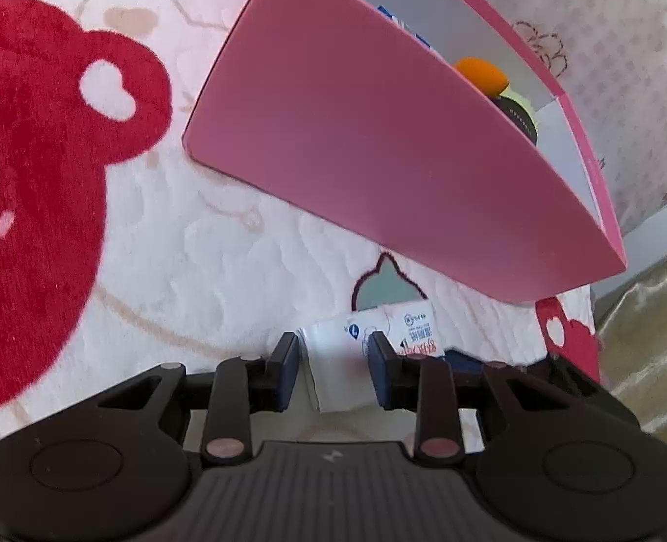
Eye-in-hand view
Query: What is the distance between the surface at x=71, y=144 and the white tissue pack located at x=349, y=368, measured point to point?
Options: 9.7 centimetres | 16.2 centimetres
Result: 16.2 centimetres
Query: Say whether the pink box located at x=375, y=150 is located less than 10 centimetres from the camera that shot this.
Options: No | Yes
Result: No
Query: Which has the larger depth value, the orange ball located at x=479, y=75 or the white tissue pack located at x=349, y=368?
Options: the white tissue pack | the orange ball
Result: the orange ball
Query: Guess how far the surface at x=222, y=10 is from the lens.
Options: 31.3 centimetres | 19.9 centimetres
Result: 19.9 centimetres
